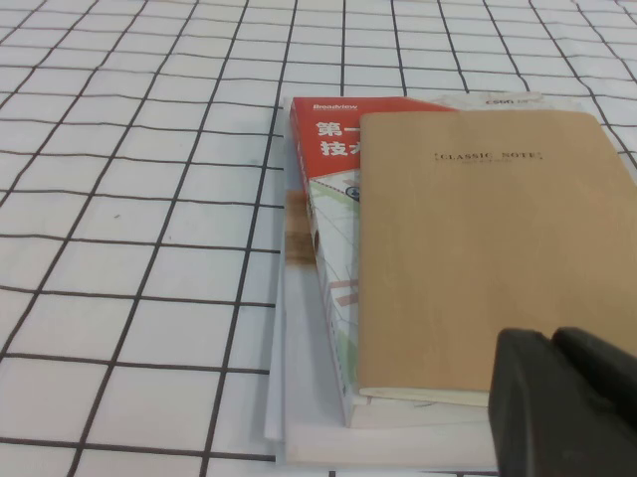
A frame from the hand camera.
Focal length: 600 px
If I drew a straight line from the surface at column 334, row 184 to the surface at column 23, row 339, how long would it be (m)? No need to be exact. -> about 0.17 metres
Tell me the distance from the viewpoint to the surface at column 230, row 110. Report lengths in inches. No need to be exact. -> about 17 inches
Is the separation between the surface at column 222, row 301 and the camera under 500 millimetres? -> yes
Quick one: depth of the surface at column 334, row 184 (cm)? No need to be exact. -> about 33 centimetres
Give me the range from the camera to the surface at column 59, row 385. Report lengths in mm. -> about 257 millimetres
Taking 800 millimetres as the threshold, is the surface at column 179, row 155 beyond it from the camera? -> no
